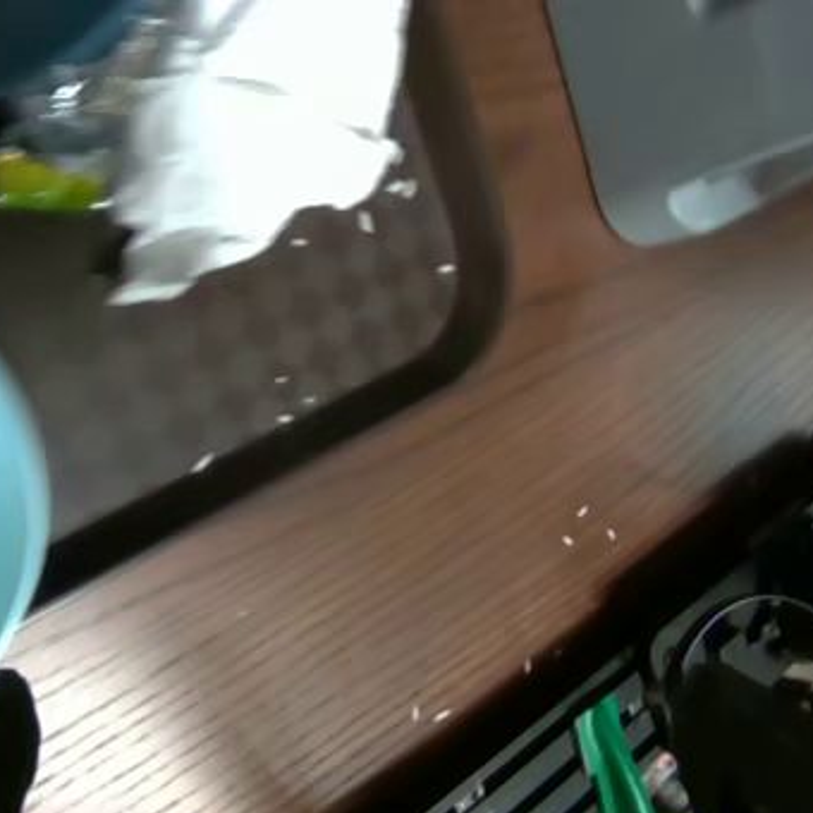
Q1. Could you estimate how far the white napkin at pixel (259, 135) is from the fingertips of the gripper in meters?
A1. ~0.158 m

